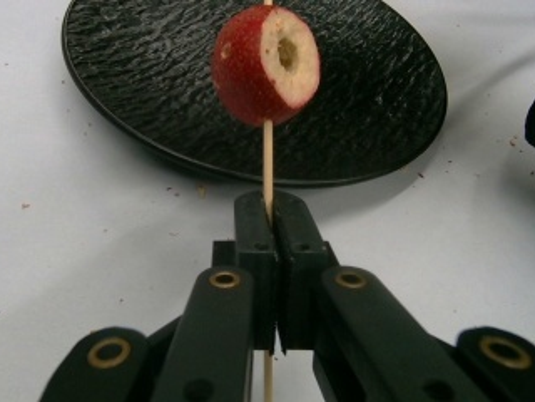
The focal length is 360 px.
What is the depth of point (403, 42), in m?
0.224
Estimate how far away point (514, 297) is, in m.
0.154
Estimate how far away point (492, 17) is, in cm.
31.0
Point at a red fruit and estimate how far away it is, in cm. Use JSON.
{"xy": [264, 57], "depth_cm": 8.7}
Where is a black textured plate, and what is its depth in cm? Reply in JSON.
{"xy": [136, 42], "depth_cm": 19.4}
